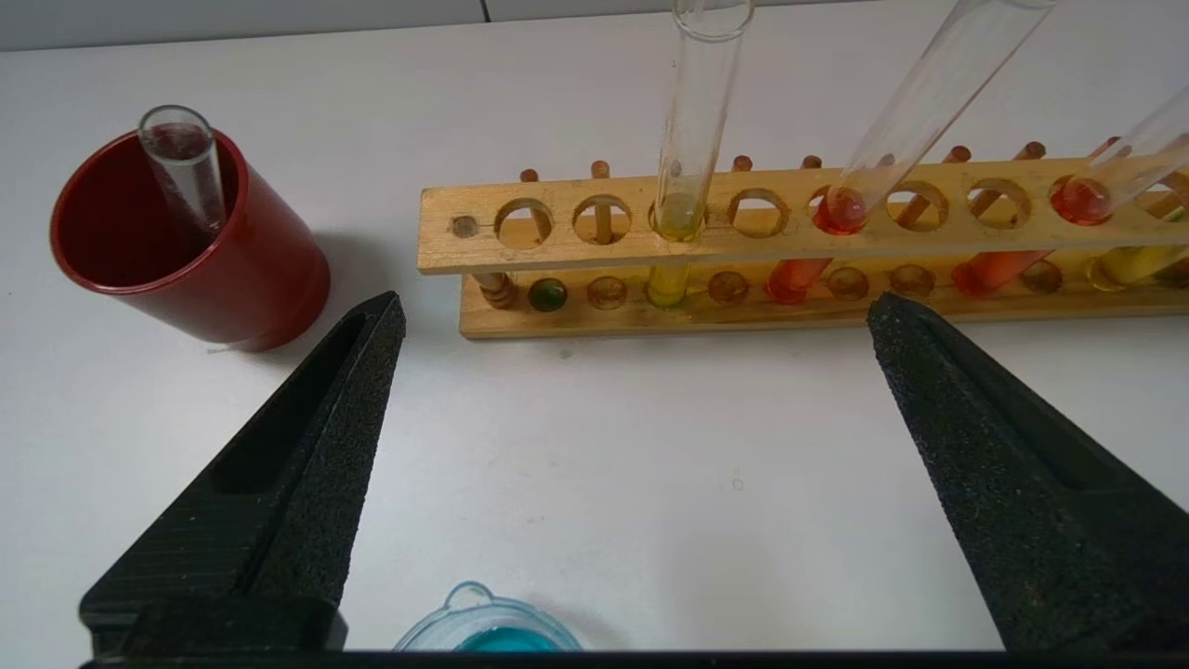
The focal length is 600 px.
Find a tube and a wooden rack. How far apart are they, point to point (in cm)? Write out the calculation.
Tube: at (985, 29), depth: about 14.5 cm
Wooden rack: at (485, 244), depth: about 23.2 cm
Difference in the image plane: about 14.3 cm
Depth difference = 23.2 - 14.5 = 8.7 cm
Distance = sqrt(difference in the image plane^2 + depth difference^2) = sqrt(14.3^2 + 8.7^2) = 16.7 cm
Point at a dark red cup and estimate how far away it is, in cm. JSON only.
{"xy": [237, 289], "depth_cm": 26.0}
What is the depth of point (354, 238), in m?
0.342
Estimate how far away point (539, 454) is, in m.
0.291
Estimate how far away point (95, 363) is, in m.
0.323
